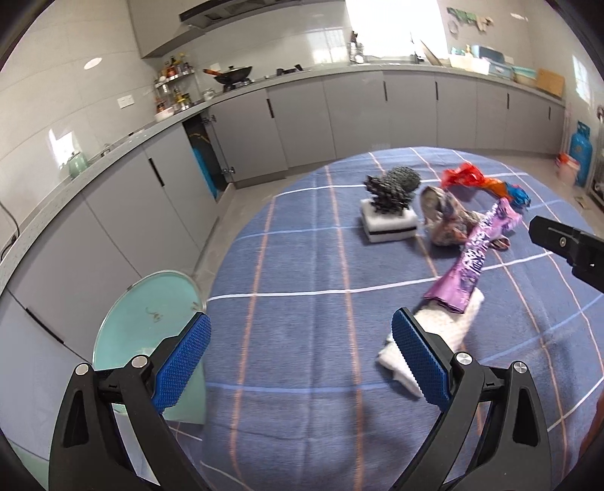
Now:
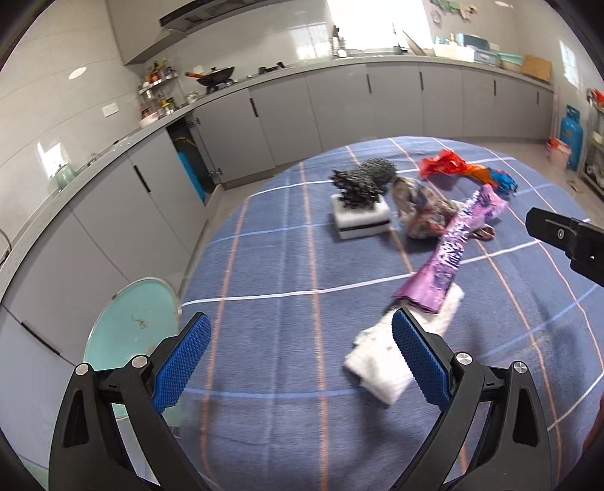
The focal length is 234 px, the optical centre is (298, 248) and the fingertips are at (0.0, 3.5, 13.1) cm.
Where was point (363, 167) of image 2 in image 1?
[392, 174]
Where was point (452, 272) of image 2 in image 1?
[475, 277]
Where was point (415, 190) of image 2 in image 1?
[443, 200]
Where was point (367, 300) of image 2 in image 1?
[397, 301]
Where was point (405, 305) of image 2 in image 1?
[435, 305]
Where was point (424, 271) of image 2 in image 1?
[451, 275]
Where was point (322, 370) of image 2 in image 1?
[357, 365]
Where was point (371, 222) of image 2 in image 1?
[400, 228]
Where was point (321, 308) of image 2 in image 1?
[354, 306]
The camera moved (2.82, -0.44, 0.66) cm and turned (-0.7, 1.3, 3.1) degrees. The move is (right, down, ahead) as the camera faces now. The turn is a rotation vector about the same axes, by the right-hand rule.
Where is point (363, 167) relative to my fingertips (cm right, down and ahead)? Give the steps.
Match in image 1: (392, 174)
Lens distortion: too large to triangulate
Estimated depth ≈ 25.0 cm
Right of the camera ≈ 7.4 cm
Down from the camera ≈ -9.3 cm
From the fingertips = (right, down, depth) − fingertips = (7.4, -9.3, 25.0) − (0.0, 3.5, 13.1) = (7.4, -12.8, 11.9) cm
Would closing now pinch that exact spot? no
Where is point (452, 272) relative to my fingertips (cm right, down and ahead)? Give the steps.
Match in image 1: (475, 277)
Lens distortion: too large to triangulate
Estimated depth ≈ 15.2 cm
Right of the camera ≈ 11.9 cm
Down from the camera ≈ 1.8 cm
From the fingertips = (right, down, depth) − fingertips = (11.9, 1.8, 15.2) − (0.0, 3.5, 13.1) = (11.9, -1.7, 2.1) cm
Would closing now pinch that exact spot? no
